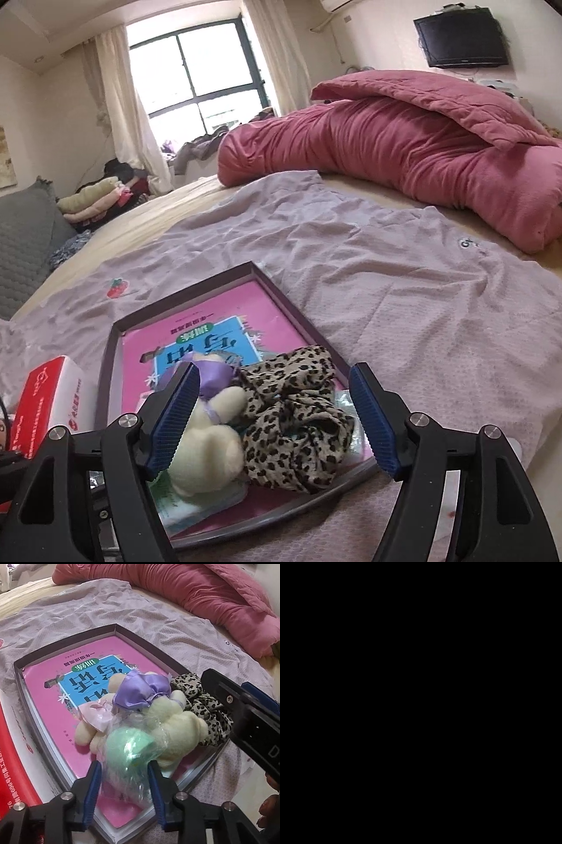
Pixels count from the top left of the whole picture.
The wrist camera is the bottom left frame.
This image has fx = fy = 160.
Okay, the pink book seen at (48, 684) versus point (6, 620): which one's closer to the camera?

the pink book seen at (48, 684)

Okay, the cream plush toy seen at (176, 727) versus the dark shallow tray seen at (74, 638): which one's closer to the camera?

the cream plush toy

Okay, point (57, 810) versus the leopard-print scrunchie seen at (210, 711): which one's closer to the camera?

point (57, 810)

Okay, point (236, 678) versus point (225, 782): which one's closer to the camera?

point (225, 782)

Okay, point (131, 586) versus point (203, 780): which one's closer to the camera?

point (203, 780)

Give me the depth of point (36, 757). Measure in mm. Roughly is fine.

123 millimeters

